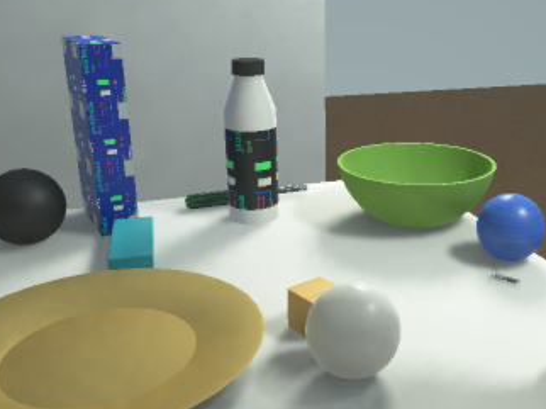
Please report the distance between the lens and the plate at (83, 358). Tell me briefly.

The depth is 422 millimetres.

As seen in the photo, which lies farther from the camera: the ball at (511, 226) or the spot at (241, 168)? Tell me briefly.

The spot at (241, 168) is the farther one.

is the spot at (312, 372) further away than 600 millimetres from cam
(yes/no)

no

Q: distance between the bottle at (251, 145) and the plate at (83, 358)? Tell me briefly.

My estimate is 261 millimetres.

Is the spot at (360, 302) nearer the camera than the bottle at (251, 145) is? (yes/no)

yes

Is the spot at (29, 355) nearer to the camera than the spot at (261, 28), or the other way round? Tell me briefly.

Going with the spot at (29, 355).

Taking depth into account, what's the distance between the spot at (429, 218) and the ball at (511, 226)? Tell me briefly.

It's about 91 millimetres.

